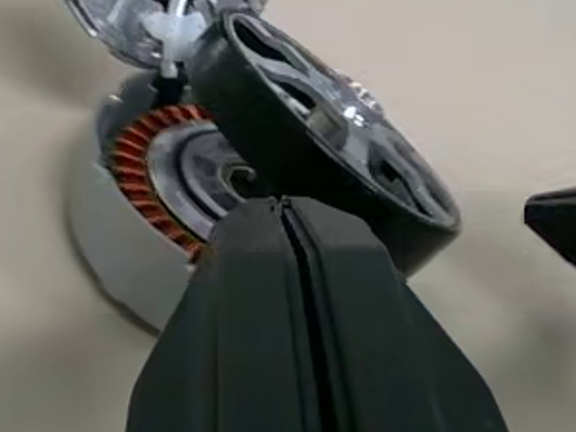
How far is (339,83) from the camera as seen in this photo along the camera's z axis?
0.668ft

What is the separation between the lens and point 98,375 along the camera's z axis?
0.16m

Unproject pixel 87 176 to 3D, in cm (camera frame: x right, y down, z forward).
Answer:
(-5.1, -1.0, 18.6)

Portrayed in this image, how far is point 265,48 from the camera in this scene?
7.60 inches

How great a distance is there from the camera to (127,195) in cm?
17.5

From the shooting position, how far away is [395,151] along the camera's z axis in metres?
0.19

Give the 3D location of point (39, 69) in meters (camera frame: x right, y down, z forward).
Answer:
(-0.083, -0.048, 0.242)

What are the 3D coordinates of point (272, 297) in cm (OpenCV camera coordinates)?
(-0.2, 0.8, 7.3)

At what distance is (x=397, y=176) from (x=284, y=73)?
0.04 metres

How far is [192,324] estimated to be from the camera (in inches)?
2.82

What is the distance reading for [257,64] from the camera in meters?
0.17

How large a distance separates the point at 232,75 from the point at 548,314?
14.6cm

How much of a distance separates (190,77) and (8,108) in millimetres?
75

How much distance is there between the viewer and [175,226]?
174 millimetres

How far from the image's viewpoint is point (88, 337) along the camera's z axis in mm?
171
